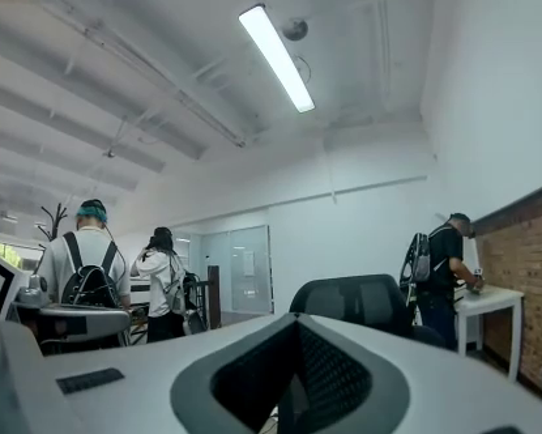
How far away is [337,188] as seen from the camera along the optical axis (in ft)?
8.182

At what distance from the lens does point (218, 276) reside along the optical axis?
337.4 centimetres

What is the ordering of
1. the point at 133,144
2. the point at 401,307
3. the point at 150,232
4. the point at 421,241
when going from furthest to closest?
the point at 150,232, the point at 133,144, the point at 421,241, the point at 401,307

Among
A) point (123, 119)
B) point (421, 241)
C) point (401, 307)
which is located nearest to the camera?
point (401, 307)

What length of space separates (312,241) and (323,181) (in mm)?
834

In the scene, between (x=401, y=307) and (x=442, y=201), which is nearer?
(x=401, y=307)

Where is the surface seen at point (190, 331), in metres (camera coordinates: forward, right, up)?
(1.579, -0.745, -1.011)

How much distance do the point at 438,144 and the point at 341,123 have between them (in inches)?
52.80

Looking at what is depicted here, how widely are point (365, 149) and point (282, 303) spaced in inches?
93.90

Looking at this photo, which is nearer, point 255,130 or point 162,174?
point 255,130

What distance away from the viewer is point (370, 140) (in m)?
2.389

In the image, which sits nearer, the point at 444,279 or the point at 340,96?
the point at 444,279

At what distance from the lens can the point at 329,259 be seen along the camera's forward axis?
2.370m

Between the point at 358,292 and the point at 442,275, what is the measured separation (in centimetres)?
119.0

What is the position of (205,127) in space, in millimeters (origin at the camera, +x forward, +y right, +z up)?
(3187, -1128, 1517)

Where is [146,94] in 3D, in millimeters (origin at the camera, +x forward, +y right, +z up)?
(2347, -1769, 1703)

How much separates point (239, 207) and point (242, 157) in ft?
2.980

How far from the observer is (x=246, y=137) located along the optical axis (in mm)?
3286

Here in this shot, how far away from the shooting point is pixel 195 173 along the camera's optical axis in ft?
13.184

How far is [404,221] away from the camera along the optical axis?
2.012m

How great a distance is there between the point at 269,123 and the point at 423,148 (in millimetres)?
2285

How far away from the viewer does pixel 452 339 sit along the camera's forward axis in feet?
3.095

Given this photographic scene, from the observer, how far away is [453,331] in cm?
95.7
